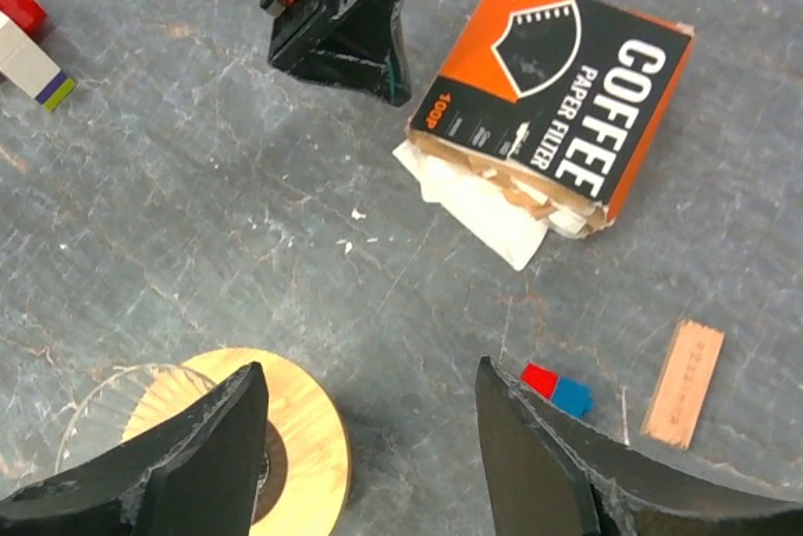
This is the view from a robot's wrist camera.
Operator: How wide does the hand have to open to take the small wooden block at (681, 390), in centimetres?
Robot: 2.7 centimetres
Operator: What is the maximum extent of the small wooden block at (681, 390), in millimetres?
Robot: 73 millimetres
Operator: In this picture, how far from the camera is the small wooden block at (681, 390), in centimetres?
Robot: 35.2 centimetres
